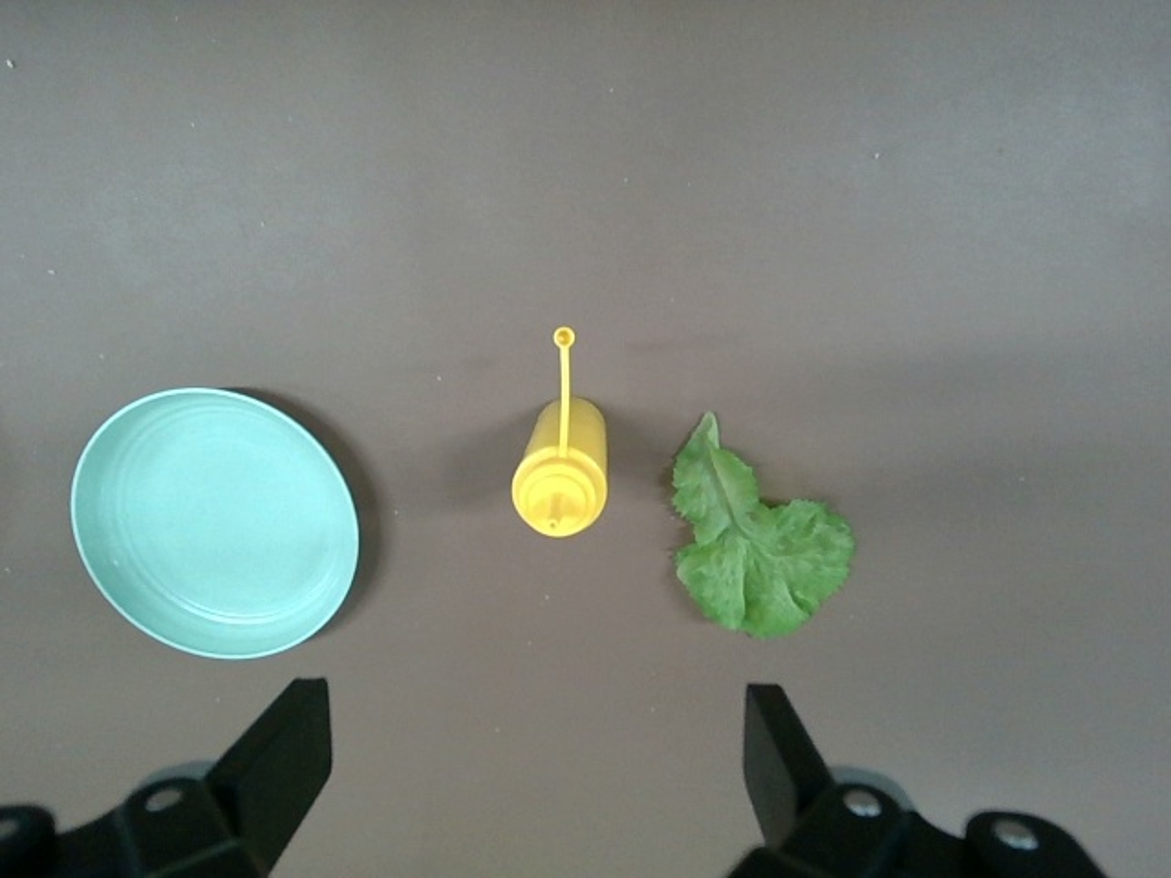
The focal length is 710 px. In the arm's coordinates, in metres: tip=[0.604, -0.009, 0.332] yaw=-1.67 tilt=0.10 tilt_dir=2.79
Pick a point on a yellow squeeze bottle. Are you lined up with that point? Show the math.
Yellow squeeze bottle: pixel (558, 483)
Where the gripper would land: (572, 488)
Gap right in the picture ~ -0.006 m
Gap up in the picture ~ 0.002 m
Picture right, in the arm's axes = (cos(yaw), sin(yaw)) = (cos(-1.67), sin(-1.67)) = (-0.099, -0.995)
Picture up, in the arm's axes = (-sin(yaw), cos(yaw)) = (0.995, -0.099)
Move = gap right * picture right + gap up * picture up = -0.006 * (-0.099, -0.995) + 0.002 * (0.995, -0.099) = (0.003, 0.006) m
Target = tip + move = (0.604, -0.009) + (0.003, 0.006) = (0.607, -0.003) m
Length of the move = sqrt(0.003**2 + 0.006**2) = 0.007 m
Lined up (within 0.02 m)? 0.007 < 0.02, so yes
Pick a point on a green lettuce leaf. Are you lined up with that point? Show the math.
Green lettuce leaf: pixel (762, 566)
Where the gripper would land: (572, 488)
Gap right in the picture ~ 0.127 m
Gap up in the picture ~ -0.098 m
Picture right, in the arm's axes = (cos(yaw), sin(yaw)) = (cos(-1.67), sin(-1.67)) = (-0.099, -0.995)
Picture up, in the arm's axes = (-sin(yaw), cos(yaw)) = (0.995, -0.099)
Move = gap right * picture right + gap up * picture up = 0.127 * (-0.099, -0.995) + (-0.098) * (0.995, -0.099) = (-0.110, -0.117) m
Target = tip + move = (0.604, -0.009) + (-0.110, -0.117) = (0.494, -0.126) m
Length of the move = sqrt((-0.110)**2 + (-0.117)**2) = 0.161 m
Lined up (within 0.02 m)? 0.161 >= 0.02, so no
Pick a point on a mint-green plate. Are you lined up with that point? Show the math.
Mint-green plate: pixel (216, 520)
Where the gripper would land: (572, 488)
Gap right in the picture ~ -0.260 m
Gap up in the picture ~ -0.065 m
Picture right, in the arm's axes = (cos(yaw), sin(yaw)) = (cos(-1.67), sin(-1.67)) = (-0.099, -0.995)
Picture up, in the arm's axes = (-sin(yaw), cos(yaw)) = (0.995, -0.099)
Move = gap right * picture right + gap up * picture up = -0.260 * (-0.099, -0.995) + (-0.065) * (0.995, -0.099) = (-0.039, 0.265) m
Target = tip + move = (0.604, -0.009) + (-0.039, 0.265) = (0.565, 0.256) m
Length of the move = sqrt((-0.039)**2 + 0.265**2) = 0.268 m
Lined up (within 0.02 m)? 0.268 >= 0.02, so no
